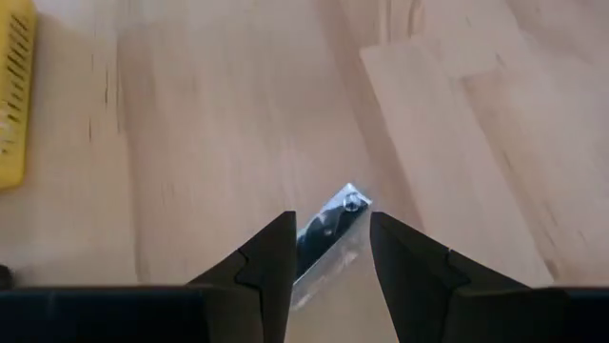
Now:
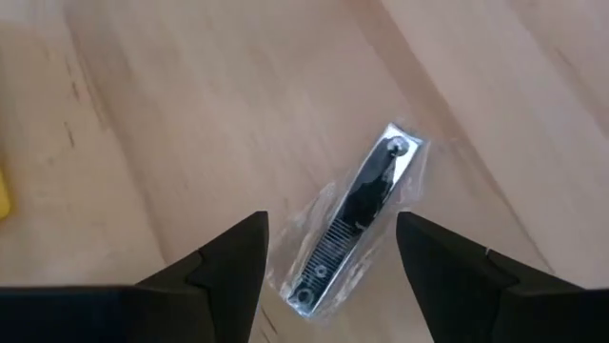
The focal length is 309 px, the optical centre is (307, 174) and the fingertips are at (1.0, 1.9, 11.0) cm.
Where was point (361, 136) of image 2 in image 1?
[325, 187]
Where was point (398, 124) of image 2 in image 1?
[355, 184]
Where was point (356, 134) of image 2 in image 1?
[321, 184]
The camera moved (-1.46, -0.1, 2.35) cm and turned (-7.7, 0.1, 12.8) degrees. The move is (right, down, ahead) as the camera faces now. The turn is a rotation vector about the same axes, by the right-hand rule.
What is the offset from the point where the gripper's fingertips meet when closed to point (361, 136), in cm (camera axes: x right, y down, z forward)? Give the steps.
In image 1: (325, 187)
Lens distortion: small
Without the rotation = (325, 187) rotated by (7.7, -0.1, -12.8) degrees = (322, 141)
Disparity in x = 322 - 361 = -39 px
Pixels from centre = 322 - 307 = 15 px
Depth = (focal length · move right - pixels from centre · move ahead) / disparity = (309 · (-1.46) - 15 · 2.35) / (-39) = (-451.14 - 35.25) / (-39) = -486.39 / (-39) = 12.5 cm
Right of the camera = (x - centre x) · depth / focal length = (361 - 307) · 12.5 / 309 = 2.2 cm
Down from the camera = (y - centre y) · depth / focal length = (136 - 174) · 12.5 / 309 = -1.5 cm
Offset = (right, down, depth) - fingertips = (2.2, -1.5, 12.5) - (1.0, 1.9, 11.0) = (1.2, -3.4, 1.5) cm
If I closed now, would that point be between the fingertips? no
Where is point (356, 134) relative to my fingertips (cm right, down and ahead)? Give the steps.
In image 1: (321, 184)
Lens distortion: small
Without the rotation = (321, 184) rotated by (7.7, -0.1, -12.8) degrees = (318, 139)
Disparity in x = 318 - 356 = -38 px
Pixels from centre = 318 - 307 = 11 px
Depth = (focal length · move right - pixels from centre · move ahead) / disparity = (309 · (-1.46) - 11 · 2.35) / (-38) = (-451.14 - 25.85) / (-38) = -476.99 / (-38) = 12.6 cm
Right of the camera = (x - centre x) · depth / focal length = (356 - 307) · 12.6 / 309 = 2.0 cm
Down from the camera = (y - centre y) · depth / focal length = (134 - 174) · 12.6 / 309 = -1.6 cm
Offset = (right, down, depth) - fingertips = (2.0, -1.6, 12.6) - (1.0, 1.9, 11.0) = (1.0, -3.5, 1.6) cm
If I closed now, would that point be between the fingertips? no
